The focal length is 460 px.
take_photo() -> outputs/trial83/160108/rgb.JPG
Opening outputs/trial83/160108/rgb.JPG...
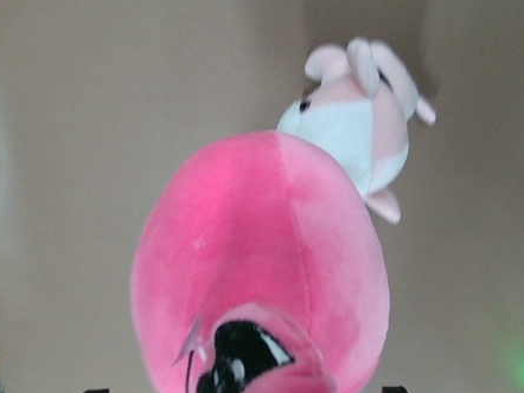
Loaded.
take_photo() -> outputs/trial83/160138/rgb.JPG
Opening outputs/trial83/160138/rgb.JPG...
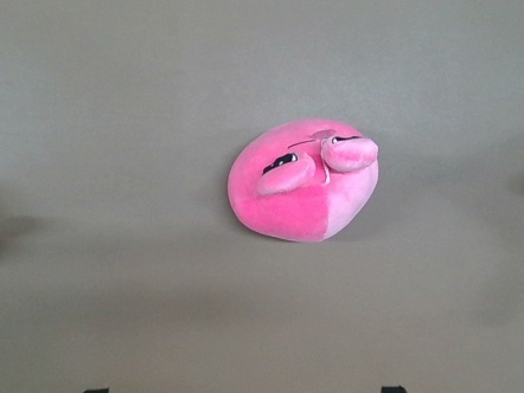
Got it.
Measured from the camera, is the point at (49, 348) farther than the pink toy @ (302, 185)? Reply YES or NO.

YES

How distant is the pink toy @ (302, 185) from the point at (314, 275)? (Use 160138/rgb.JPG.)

~20.8cm

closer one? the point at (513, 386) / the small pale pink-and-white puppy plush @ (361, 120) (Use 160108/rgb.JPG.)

The nearer one is the small pale pink-and-white puppy plush @ (361, 120).

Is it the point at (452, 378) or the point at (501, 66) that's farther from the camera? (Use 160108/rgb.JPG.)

The point at (452, 378) is further.

